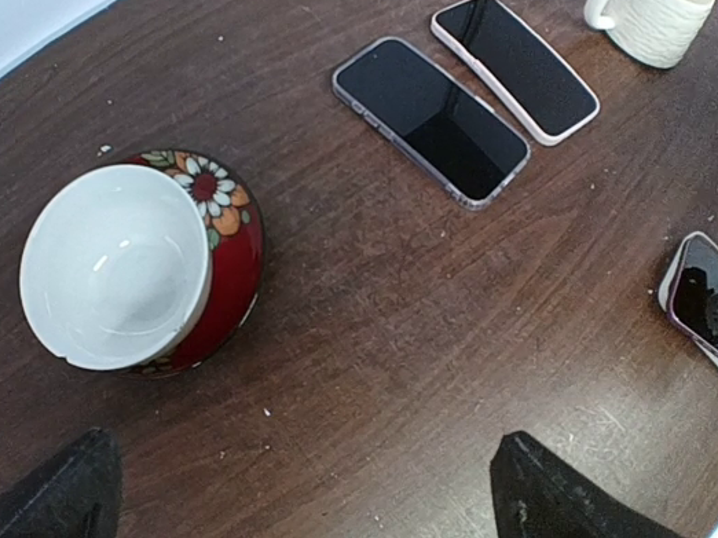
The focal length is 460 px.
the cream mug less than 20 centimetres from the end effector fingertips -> Nope
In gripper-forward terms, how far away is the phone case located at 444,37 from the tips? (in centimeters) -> 32.3 centimetres
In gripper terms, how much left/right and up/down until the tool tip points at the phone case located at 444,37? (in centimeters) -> 11.4 centimetres to the right, then 8.3 centimetres up
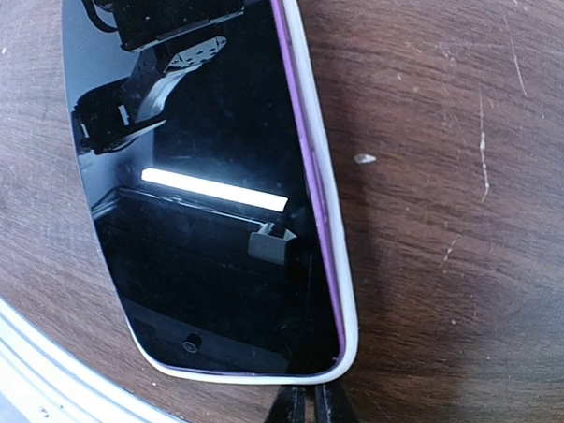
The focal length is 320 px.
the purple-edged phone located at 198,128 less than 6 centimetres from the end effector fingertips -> Nope
